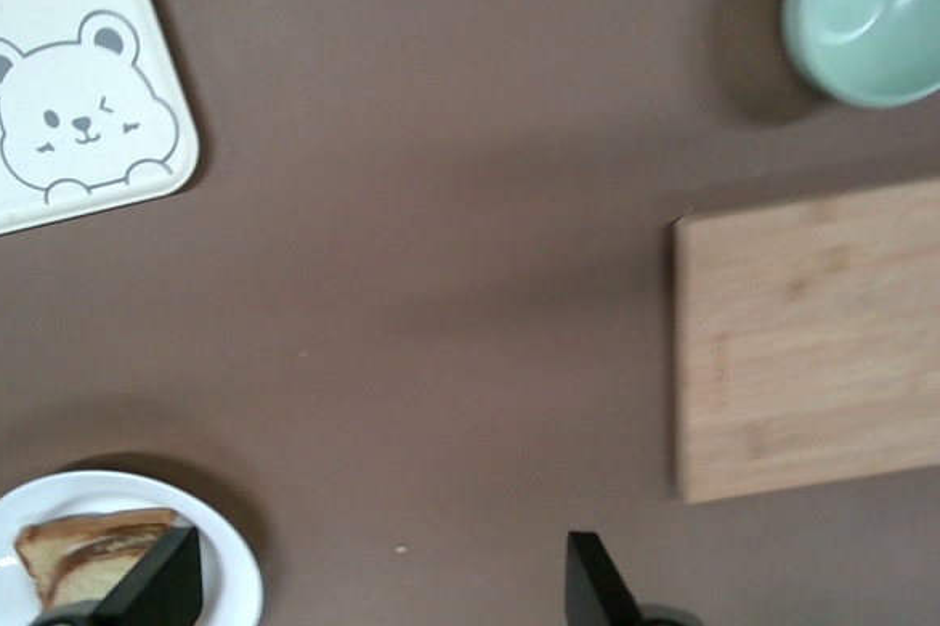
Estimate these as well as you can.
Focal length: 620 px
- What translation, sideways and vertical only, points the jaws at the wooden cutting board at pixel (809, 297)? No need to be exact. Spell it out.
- right eleven inches, up two inches
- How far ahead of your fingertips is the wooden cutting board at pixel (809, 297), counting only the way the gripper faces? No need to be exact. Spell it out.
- eleven inches
